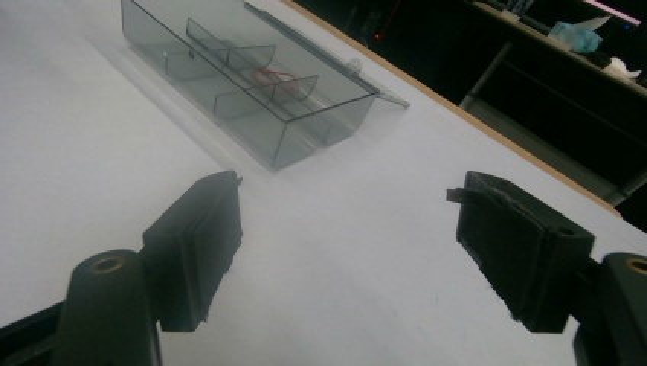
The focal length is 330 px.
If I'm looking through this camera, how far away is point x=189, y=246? The z-distance from the camera to point x=189, y=246 is 6.8 cm.
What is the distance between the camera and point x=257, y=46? The image puts point x=257, y=46 at a depth of 34.0 cm.
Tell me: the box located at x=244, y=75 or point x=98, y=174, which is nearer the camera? Out of the box located at x=244, y=75 and point x=98, y=174, closest to the camera is point x=98, y=174.
